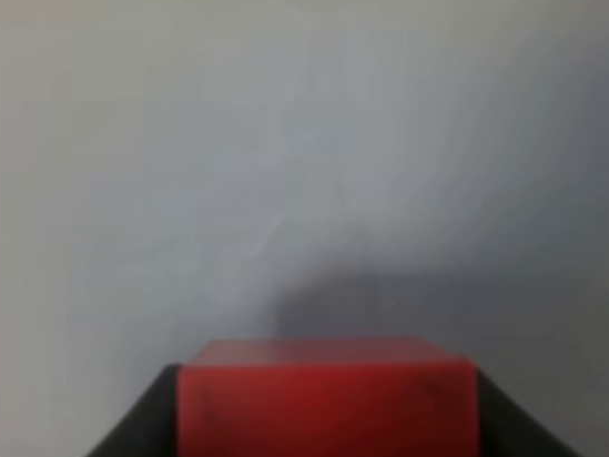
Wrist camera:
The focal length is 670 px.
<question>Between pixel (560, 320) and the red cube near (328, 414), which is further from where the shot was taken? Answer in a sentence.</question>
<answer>Between pixel (560, 320) and the red cube near (328, 414), the one that lies farther from the camera is pixel (560, 320).</answer>
